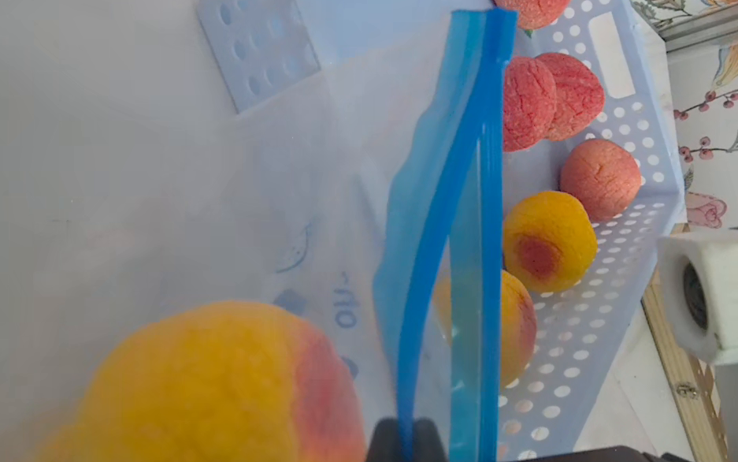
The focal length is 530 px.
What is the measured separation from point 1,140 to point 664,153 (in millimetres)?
433

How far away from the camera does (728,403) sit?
0.144 m

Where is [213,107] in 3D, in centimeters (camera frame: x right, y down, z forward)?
(-6.8, -5.2, 23.3)

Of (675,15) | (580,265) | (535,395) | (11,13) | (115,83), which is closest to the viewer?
(11,13)

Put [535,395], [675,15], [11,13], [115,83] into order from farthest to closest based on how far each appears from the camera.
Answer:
[675,15], [535,395], [115,83], [11,13]

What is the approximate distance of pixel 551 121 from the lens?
341 mm

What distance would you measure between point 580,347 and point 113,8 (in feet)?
0.939

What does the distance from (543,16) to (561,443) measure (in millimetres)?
272

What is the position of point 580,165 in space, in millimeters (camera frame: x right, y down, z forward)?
(169, -49, 408)

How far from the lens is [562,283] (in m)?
0.343

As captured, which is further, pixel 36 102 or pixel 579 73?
pixel 579 73

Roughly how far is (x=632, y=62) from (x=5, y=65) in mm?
405

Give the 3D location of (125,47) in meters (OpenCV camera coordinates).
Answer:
(-0.096, -0.069, 0.210)

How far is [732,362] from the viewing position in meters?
0.127

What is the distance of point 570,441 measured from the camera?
25.9 centimetres

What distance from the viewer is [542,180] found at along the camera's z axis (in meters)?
0.419

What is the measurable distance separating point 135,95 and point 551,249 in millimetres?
250

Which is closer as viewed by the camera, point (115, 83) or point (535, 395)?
point (115, 83)

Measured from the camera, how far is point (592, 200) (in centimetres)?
40.4

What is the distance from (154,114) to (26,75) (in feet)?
0.145

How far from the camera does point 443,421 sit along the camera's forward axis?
130 millimetres

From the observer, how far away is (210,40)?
0.227m
